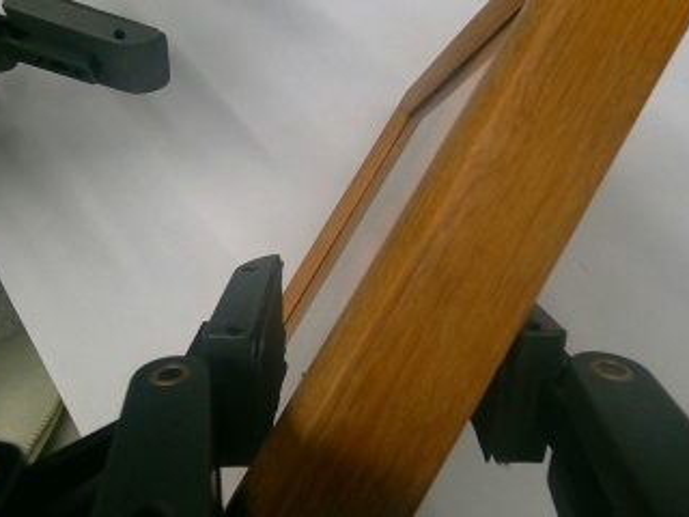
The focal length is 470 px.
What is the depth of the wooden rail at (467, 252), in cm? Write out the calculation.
Physical size ≈ 2.2 cm
Edge pixels: (403, 215), (537, 293)
Size in the image = √((537 - 403)² + (293 - 215)²) = 155 px
Distance from the camera = focal length · physical size / size in the image = 470 · 2.2 / 155 = 6.7 cm
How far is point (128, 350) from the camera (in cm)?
20.0
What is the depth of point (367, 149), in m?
0.20
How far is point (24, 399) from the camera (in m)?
0.28
